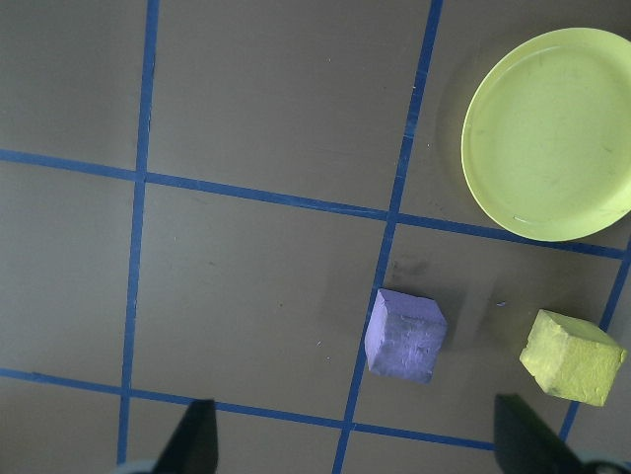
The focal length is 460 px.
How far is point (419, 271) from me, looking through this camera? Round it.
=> 45 centimeters
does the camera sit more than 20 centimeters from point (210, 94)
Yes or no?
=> Yes
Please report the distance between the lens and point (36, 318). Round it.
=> 48 centimeters
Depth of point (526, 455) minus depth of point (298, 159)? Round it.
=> -30 centimeters
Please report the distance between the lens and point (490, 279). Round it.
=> 46 centimeters
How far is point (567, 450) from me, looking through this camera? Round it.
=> 11 centimeters
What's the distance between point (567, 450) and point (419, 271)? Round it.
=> 35 centimeters
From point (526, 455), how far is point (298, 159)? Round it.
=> 34 centimeters
